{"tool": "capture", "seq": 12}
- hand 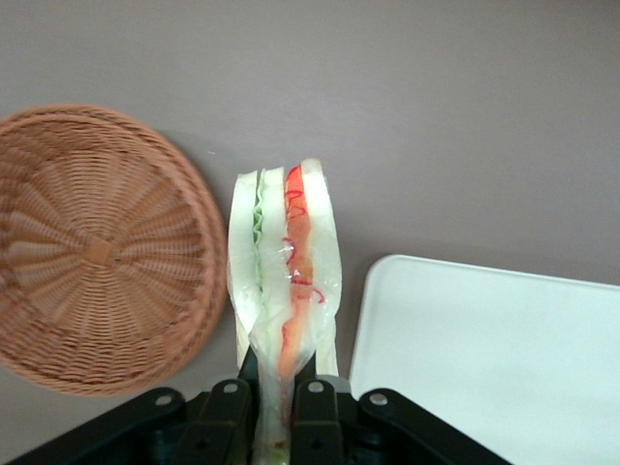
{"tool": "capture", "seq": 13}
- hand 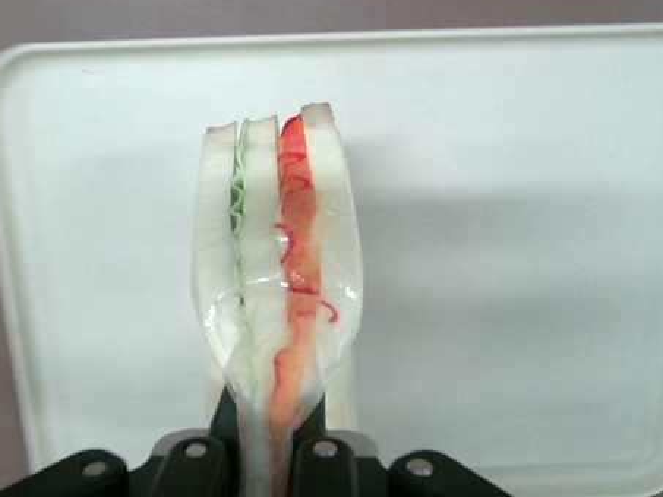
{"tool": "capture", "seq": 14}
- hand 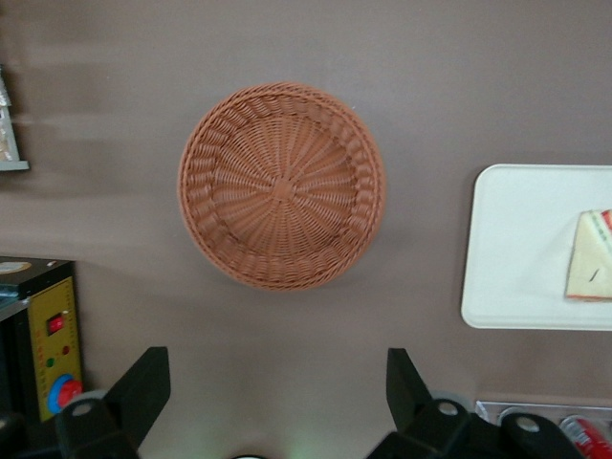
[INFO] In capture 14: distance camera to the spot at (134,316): 24.8 in
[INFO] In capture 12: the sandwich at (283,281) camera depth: 6.1 in
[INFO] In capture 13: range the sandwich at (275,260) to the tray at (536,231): 7.6 in
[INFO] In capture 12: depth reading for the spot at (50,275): 16.2 in
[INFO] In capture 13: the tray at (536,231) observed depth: 12.0 in
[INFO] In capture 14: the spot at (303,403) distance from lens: 25.9 in
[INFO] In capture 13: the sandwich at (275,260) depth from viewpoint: 6.2 in
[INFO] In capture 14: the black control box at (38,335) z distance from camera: 21.2 in
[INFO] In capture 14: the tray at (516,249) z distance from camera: 23.0 in
